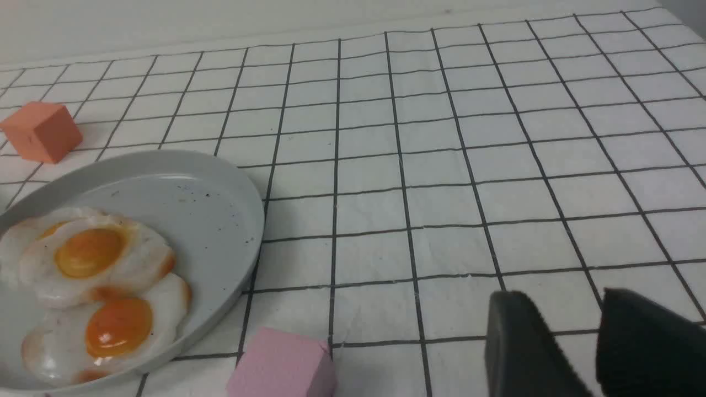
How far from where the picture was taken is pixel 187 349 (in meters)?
0.26

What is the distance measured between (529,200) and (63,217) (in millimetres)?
308

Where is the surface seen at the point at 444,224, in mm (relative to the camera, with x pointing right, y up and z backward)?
(50, -10, -311)

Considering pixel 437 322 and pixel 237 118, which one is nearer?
pixel 437 322

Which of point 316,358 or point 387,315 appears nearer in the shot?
point 316,358

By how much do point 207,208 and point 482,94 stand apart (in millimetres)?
236

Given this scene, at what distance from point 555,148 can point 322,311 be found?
0.20 metres

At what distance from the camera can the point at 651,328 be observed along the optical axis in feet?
0.31

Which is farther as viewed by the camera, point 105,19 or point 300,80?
point 105,19

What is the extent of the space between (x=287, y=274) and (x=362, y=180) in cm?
9.2

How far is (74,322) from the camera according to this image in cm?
27.3

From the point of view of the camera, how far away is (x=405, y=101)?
0.42 meters

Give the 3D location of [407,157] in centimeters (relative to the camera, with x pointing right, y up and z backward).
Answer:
(3.2, 3.7, -36.3)

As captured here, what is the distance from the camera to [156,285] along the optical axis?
0.29 meters

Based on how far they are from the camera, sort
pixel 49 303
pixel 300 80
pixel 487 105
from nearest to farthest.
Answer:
pixel 49 303 → pixel 487 105 → pixel 300 80

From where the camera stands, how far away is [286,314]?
0.27m

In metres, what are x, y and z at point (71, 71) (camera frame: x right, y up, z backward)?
(-0.299, 0.140, -0.514)

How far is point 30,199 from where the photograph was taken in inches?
13.37

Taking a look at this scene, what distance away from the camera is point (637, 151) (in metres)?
0.34

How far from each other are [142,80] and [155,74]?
1.4cm

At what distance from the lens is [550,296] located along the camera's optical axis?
26.6 centimetres

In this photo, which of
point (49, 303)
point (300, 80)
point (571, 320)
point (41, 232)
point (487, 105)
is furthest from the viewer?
point (300, 80)

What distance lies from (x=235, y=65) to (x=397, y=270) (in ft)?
1.00
